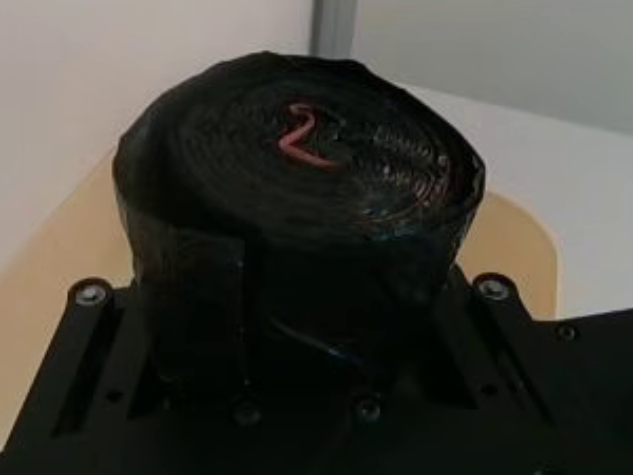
How much farther away does the surface at (39, 267) sit than the surface at (602, 328)?
By about 0.233 m.
which one is more distant the surface at (532, 264) or the surface at (186, 429)
The surface at (532, 264) is deeper.
In this image, which is closer: the surface at (235, 161) or the surface at (406, 22)?
The surface at (235, 161) sits closer.
How far back from the lens is the surface at (203, 438)?
Depth: 0.129 m.
How far would I have to move to get from the surface at (532, 264) to the surface at (602, 328) in a straight line?
Looks like 0.243 m.
